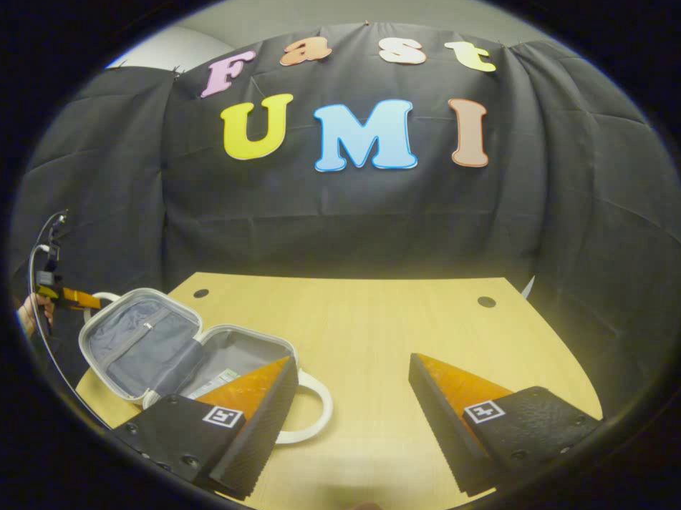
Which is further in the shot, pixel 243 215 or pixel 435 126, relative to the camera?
pixel 243 215

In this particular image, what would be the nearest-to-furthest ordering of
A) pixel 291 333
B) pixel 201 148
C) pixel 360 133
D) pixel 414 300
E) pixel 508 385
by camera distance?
pixel 508 385 < pixel 291 333 < pixel 414 300 < pixel 360 133 < pixel 201 148

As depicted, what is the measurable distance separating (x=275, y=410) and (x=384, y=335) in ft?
1.252

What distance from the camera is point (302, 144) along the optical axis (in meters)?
0.676

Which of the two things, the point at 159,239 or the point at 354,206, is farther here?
the point at 159,239

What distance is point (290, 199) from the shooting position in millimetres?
751

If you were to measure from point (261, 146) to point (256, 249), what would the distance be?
17.38 inches

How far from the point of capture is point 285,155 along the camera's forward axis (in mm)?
698

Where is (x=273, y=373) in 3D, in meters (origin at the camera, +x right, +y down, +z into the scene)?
(-0.041, 0.080, 0.114)

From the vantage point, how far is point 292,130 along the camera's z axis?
2.167ft

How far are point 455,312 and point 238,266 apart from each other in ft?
2.677

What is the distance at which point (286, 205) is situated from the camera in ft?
2.498

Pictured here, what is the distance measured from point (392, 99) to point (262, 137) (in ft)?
1.556

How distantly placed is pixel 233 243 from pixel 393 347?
744 mm

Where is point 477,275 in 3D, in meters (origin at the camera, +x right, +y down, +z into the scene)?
(0.508, 0.082, 0.730)

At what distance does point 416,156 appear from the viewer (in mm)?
628

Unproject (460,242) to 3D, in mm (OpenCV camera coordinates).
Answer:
(409, -50, 703)

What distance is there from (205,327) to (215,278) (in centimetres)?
29.4

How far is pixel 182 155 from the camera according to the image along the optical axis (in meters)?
0.736

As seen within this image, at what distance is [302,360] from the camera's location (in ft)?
1.240

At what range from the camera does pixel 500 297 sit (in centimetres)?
51.1

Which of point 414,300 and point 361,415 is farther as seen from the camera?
point 414,300

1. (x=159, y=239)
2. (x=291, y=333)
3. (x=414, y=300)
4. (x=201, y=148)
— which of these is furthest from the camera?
(x=159, y=239)
